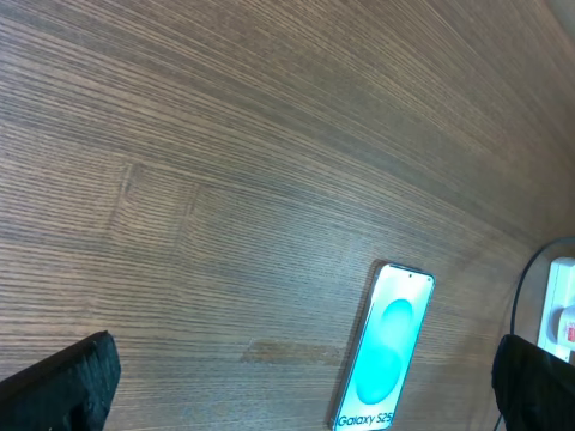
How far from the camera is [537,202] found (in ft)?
1.411

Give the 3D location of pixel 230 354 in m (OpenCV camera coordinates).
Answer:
(-0.037, 0.091, 0.254)

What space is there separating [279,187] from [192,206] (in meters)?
0.058

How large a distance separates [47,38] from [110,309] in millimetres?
135

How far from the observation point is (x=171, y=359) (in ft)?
0.769

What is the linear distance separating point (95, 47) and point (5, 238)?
0.324 ft

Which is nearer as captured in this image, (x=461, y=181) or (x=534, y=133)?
(x=461, y=181)

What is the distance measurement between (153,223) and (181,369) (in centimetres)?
9.2

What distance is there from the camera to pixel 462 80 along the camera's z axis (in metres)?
0.331

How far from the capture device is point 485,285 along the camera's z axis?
1.309 ft

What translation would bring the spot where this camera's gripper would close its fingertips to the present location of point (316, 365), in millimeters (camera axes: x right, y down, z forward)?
(17, 80, 198)

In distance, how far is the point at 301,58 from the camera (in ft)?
0.812

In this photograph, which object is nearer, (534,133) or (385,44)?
(385,44)

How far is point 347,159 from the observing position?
0.279m

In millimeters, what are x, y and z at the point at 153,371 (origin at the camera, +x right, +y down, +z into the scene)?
(-77, 91, 230)

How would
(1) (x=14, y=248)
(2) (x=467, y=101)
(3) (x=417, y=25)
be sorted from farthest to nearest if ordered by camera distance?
(2) (x=467, y=101) → (3) (x=417, y=25) → (1) (x=14, y=248)

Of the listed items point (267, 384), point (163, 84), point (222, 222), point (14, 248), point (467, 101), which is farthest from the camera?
point (467, 101)

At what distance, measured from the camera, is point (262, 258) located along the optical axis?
255 millimetres

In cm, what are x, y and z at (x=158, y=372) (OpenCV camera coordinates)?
(-7.5, 9.2, 23.2)

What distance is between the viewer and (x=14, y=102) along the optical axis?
0.587ft

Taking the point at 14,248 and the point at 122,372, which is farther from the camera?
the point at 122,372

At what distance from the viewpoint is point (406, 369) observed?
13.24 inches

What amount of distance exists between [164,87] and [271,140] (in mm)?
69

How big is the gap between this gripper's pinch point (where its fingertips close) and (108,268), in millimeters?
151

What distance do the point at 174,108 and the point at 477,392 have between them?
0.434 meters

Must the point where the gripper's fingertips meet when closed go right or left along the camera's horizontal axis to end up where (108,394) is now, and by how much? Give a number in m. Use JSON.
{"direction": "left", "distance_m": 0.047}

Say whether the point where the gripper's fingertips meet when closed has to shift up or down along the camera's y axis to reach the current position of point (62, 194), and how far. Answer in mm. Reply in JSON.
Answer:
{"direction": "up", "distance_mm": 44}
